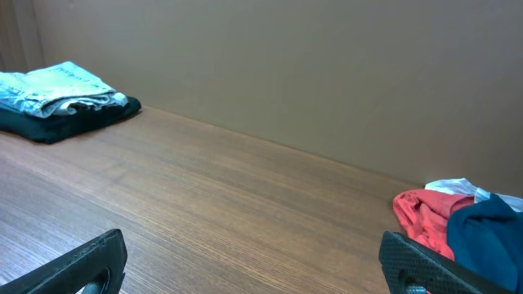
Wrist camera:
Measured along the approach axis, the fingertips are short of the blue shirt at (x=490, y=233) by 22.5 centimeters.
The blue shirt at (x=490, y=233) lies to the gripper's right.
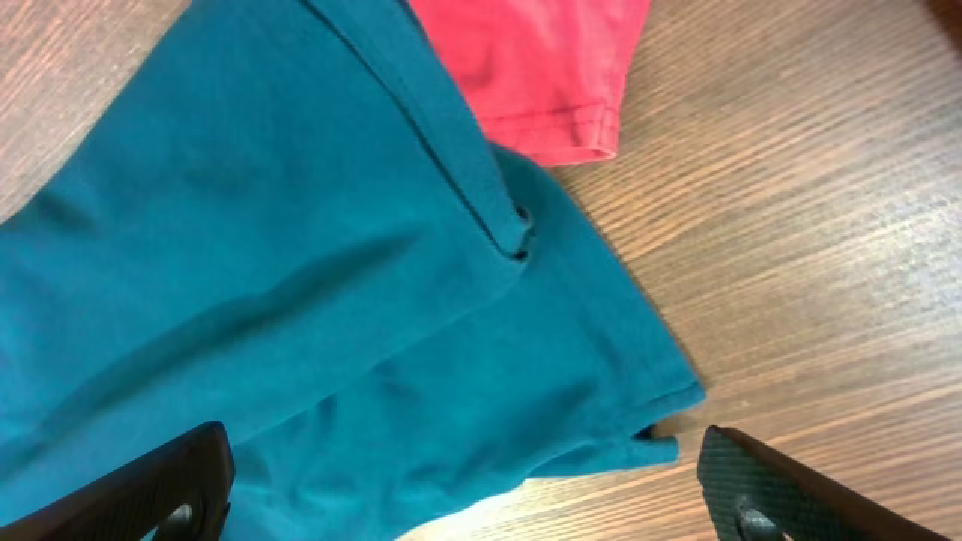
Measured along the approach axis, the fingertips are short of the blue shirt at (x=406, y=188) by 11.1 centimeters.
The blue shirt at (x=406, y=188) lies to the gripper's left.
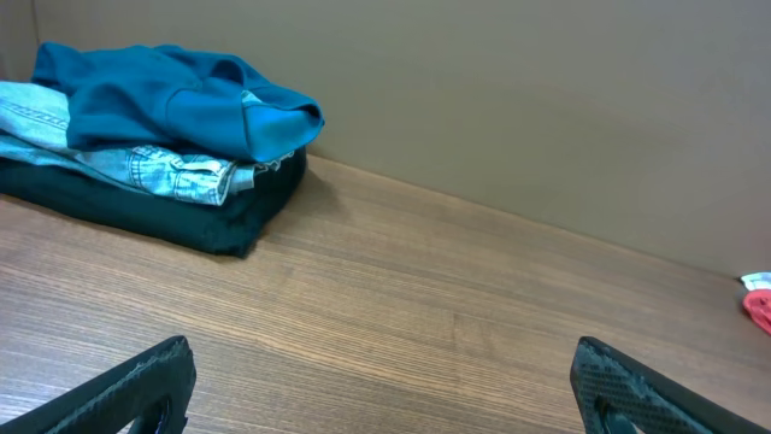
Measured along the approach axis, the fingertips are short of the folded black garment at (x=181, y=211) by 25.6 centimeters.
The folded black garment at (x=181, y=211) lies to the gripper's left.
